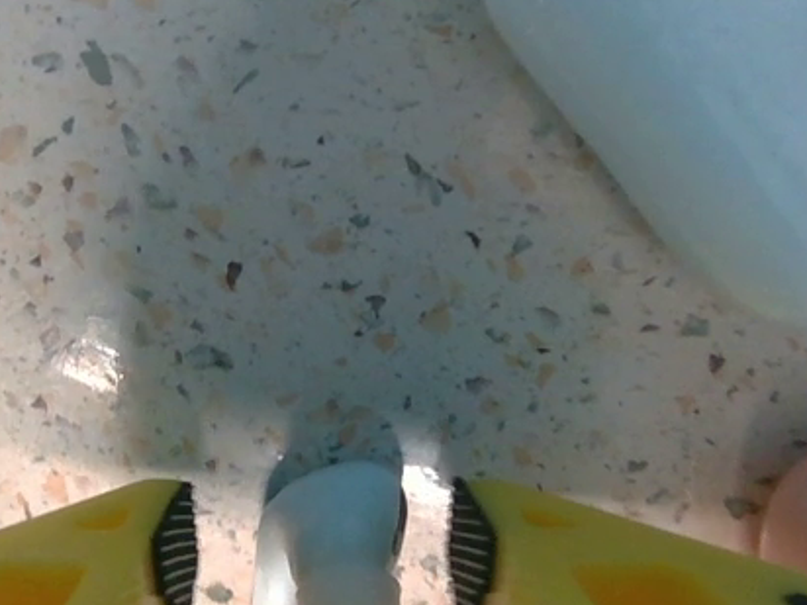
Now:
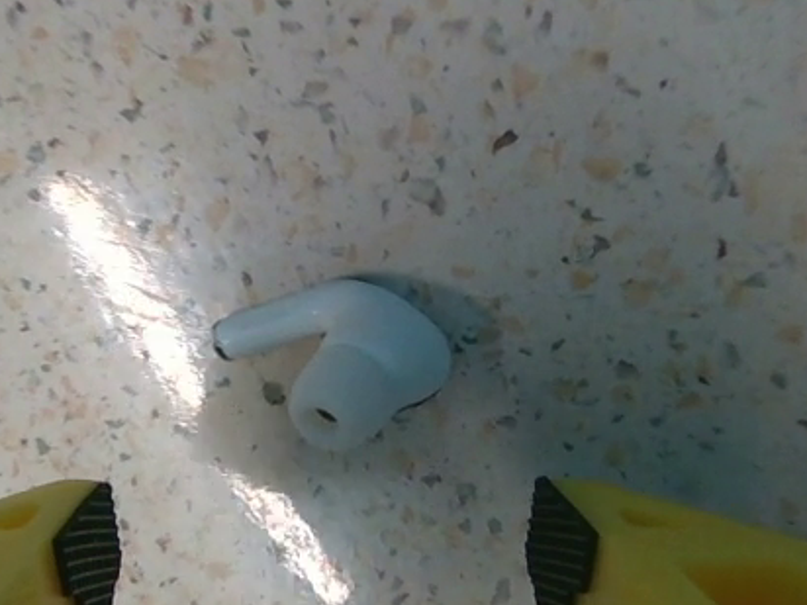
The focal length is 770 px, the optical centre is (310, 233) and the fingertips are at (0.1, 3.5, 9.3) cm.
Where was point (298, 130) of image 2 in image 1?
[64, 379]
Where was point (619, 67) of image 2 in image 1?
[276, 151]
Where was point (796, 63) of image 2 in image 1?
[413, 50]
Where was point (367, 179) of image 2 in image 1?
[149, 379]
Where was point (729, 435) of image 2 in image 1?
[597, 378]
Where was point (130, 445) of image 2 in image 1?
out of view
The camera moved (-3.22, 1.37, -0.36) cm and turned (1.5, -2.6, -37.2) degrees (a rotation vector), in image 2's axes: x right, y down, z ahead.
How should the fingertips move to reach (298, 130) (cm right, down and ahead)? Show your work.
Same point in image 1: (64, 379)
Lens distortion: small
Without the rotation = (64, 379) rotated by (-1.5, 2.6, 37.2) degrees = (55, 230)
Disparity in x = 55 - 298 = -243 px
Pixels from centre = 55 - 310 = -255 px
Depth = (focal length × move right - pixels from centre × move ahead) / disparity = (770 × (-3.22) - (-255) × (-0.36)) / (-243) = (-2479.4 - 91.8) / (-243) = -2571.2 / (-243) = 10.6 cm
Right of the camera = (x - centre x) × depth / focal length = (298 - 310) × 10.6 / 770 = -0.2 cm
Down from the camera = (y - centre y) × depth / focal length = (130 - 233) × 10.6 / 770 = -1.4 cm
Offset = (right, down, depth) - fingertips = (-0.2, -1.4, 10.6) - (0.1, 3.5, 9.3) = (-0.3, -4.9, 1.3) cm
Would the fingertips close on that exact spot? no
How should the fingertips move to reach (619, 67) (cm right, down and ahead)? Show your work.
Same point in image 1: (276, 151)
Lens distortion: small
Without the rotation = (276, 151) rotated by (-1.5, 2.6, 37.2) degrees = (359, 177)
Disparity in x = 359 - 619 = -260 px
Pixels from centre = 359 - 310 = 49 px
Depth = (focal length × move right - pixels from centre × move ahead) / disparity = (770 × (-3.22) - 49 × (-0.36)) / (-260) = (-2479.4 - (-17.64)) / (-260) = -2461.76 / (-260) = 9.5 cm
Right of the camera = (x - centre x) × depth / focal length = (619 - 310) × 9.5 / 770 = 3.8 cm
Down from the camera = (y - centre y) × depth / focal length = (67 - 233) × 9.5 / 770 = -2.0 cm
Offset = (right, down, depth) - fingertips = (3.8, -2.0, 9.5) - (0.1, 3.5, 9.3) = (3.7, -5.5, 0.2) cm
Would the fingertips close on that exact spot? no
